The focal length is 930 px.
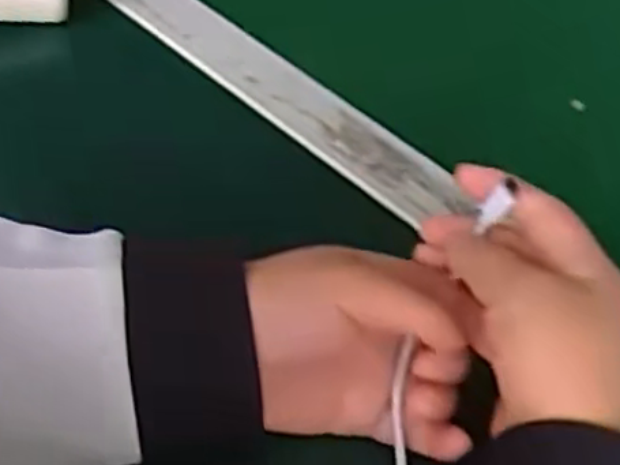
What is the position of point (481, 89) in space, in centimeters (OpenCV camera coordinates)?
(23.0, -19.2, 125.8)

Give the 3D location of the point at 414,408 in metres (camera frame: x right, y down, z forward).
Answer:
(0.039, 0.065, 0.358)

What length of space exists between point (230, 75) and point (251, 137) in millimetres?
38

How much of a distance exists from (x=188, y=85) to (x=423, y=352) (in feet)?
0.801

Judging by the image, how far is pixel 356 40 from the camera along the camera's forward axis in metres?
1.171

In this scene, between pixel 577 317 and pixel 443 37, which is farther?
pixel 443 37

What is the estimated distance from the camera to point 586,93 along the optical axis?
4.223 feet

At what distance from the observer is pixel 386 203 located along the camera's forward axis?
47.1cm

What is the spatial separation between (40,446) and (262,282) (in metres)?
0.100

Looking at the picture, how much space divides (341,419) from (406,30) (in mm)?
850

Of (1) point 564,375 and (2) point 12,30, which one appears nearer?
(1) point 564,375

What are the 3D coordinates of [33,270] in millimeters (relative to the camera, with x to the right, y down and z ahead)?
(-105, 15, 353)

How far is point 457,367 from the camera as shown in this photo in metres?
0.365

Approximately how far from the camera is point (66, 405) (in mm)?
340

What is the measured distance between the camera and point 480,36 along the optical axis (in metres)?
1.159

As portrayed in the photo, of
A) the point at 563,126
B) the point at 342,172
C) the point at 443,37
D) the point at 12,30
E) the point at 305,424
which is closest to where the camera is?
the point at 305,424

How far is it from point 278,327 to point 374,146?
0.165 meters

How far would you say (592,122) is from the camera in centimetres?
135.0

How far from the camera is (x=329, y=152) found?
484 mm

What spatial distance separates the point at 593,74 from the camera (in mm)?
1257

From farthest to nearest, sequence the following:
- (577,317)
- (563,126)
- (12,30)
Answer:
(563,126)
(12,30)
(577,317)

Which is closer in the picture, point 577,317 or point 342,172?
point 577,317

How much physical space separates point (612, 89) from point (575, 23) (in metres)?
0.174
